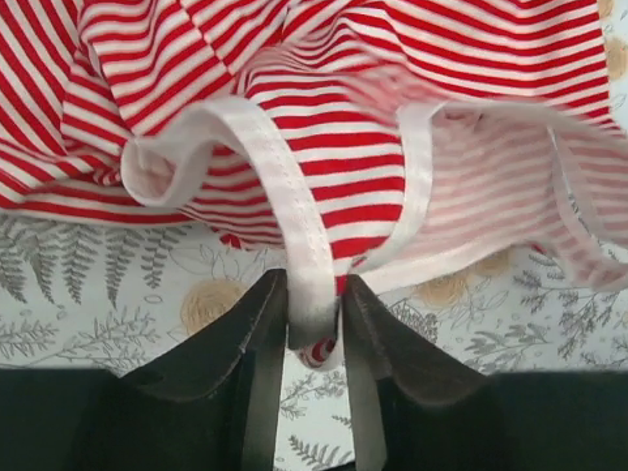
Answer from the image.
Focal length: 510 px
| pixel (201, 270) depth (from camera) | 0.29 metres |
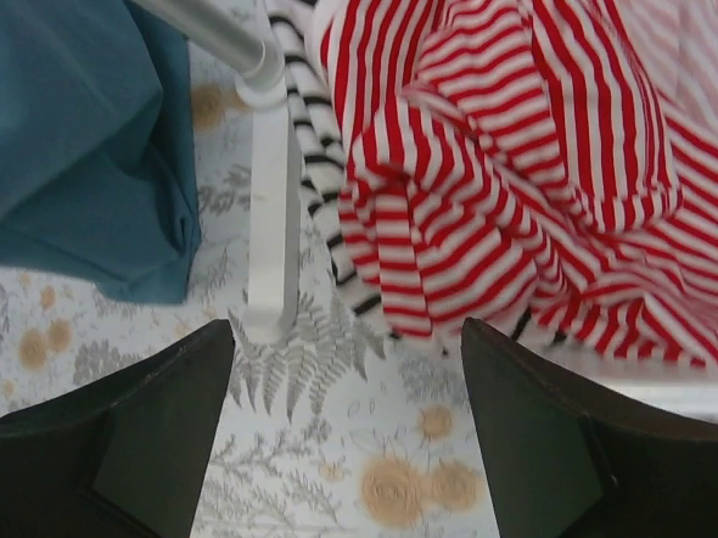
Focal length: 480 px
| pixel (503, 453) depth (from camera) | 0.11 metres |
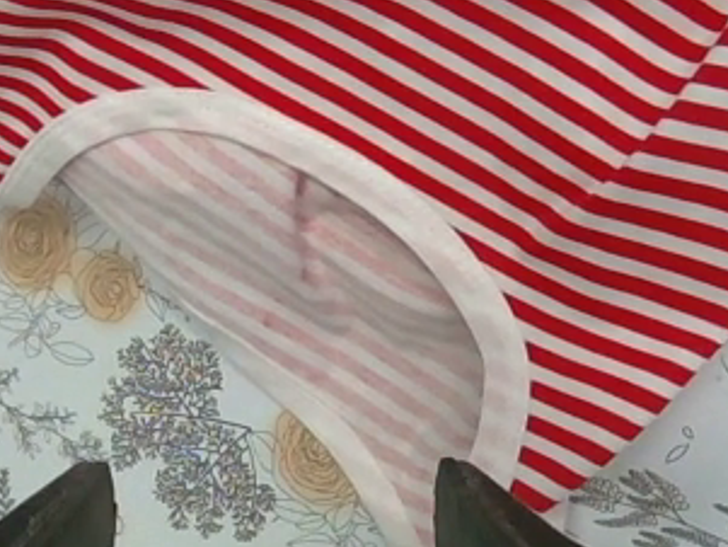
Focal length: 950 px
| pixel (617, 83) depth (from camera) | 0.26 metres |
